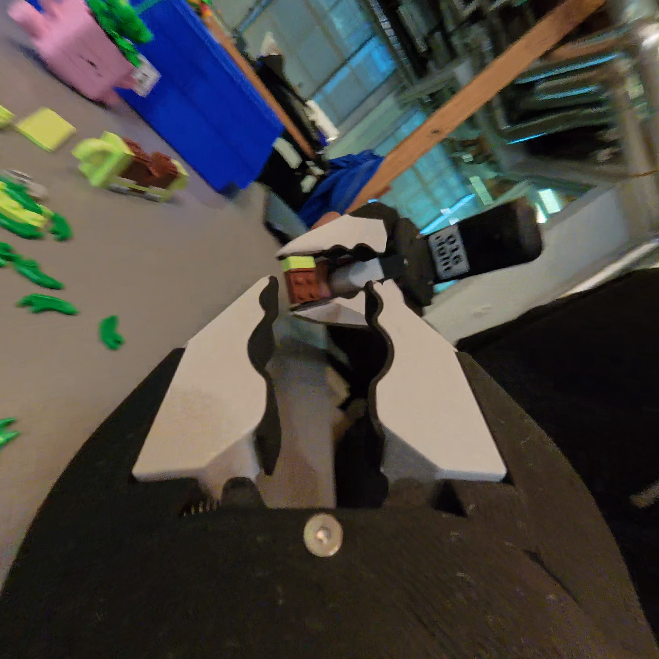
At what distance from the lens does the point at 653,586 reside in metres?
0.17

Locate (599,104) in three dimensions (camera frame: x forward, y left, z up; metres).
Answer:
(2.562, -2.193, 1.834)

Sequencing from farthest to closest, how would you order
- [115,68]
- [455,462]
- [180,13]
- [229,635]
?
[180,13]
[115,68]
[455,462]
[229,635]

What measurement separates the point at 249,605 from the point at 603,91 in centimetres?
321.6

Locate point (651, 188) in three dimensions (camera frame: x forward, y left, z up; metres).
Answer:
(2.344, -2.362, 1.037)

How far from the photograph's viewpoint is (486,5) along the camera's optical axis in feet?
9.92

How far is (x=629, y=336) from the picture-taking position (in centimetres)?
26.3

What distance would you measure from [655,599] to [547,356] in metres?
0.17

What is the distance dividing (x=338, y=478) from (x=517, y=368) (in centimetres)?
18.8

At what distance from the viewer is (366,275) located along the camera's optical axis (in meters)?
0.25

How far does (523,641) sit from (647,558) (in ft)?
0.68

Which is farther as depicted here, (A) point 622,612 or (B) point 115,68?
(B) point 115,68

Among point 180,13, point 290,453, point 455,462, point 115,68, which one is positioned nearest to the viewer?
point 455,462

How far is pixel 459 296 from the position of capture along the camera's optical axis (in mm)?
3100

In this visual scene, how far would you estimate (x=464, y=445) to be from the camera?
0.07m

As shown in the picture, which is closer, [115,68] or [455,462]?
[455,462]

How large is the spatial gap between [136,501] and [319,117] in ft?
8.87

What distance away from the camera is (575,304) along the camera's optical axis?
325 mm

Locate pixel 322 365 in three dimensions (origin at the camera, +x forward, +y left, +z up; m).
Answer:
(0.334, 0.008, -0.035)

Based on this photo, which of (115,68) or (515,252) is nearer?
(515,252)

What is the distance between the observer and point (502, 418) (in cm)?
7.5

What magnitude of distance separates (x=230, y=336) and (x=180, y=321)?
0.389 ft

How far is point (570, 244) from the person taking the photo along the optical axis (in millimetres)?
2815
